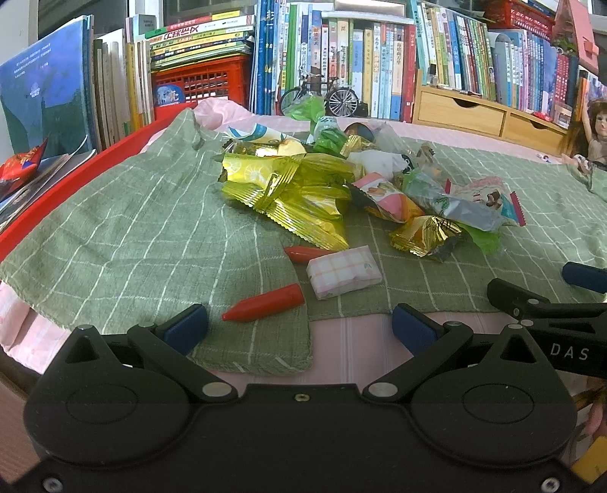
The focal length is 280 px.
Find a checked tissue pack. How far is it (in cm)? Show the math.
Position in the image: (343, 271)
Edge pixels: (310, 281), (376, 263)
Size in the image = sqrt((376 - 310)**2 + (281 - 263)**2) = 68 px
Actual size ~ 4.1 cm
Depth = focal length * actual size / size in the image = 280 * 4.1 / 68 = 16.9 cm
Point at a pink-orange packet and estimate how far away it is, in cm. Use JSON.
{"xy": [387, 197], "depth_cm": 18.3}
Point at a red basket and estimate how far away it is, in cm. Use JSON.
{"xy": [201, 80], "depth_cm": 49.9}
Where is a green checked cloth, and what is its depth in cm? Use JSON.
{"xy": [133, 228], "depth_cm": 20.8}
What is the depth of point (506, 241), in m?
0.206
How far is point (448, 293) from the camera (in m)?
0.163
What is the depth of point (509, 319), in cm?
14.2
